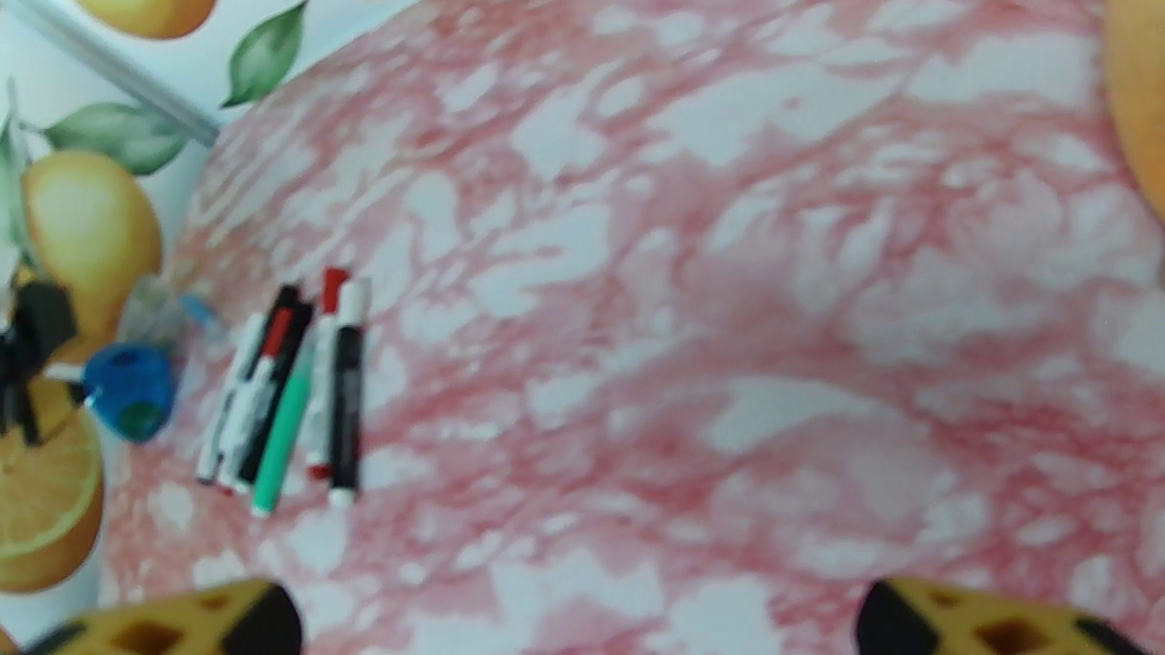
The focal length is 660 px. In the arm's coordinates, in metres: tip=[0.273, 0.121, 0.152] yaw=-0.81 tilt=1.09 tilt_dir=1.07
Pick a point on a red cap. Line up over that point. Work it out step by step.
Red cap: pixel (280, 322)
Spot straight below the gripper: (805, 630)
Error right in the picture ≈ -0.325 m
Error up in the picture ≈ 0.210 m
Picture right, in the arm's axes = (cos(yaw), sin(yaw)) = (cos(-0.81), sin(-0.81)) = (0.689, -0.724)
Picture up, in the arm's axes = (-sin(yaw), cos(yaw)) = (0.724, 0.689)
Move = error right × picture right + error up × picture up = -0.325 × (0.689, -0.724) + 0.210 × (0.724, 0.689) = (-0.072, 0.380) m
New position = tip + move = (0.273, 0.121) + (-0.072, 0.380) = (0.201, 0.501) m
Length of the move = √((-0.072)² + 0.380²) = 0.387 m
Lined up to begin with (within 0.02 m)? 0.387 ≥ 0.02, so no
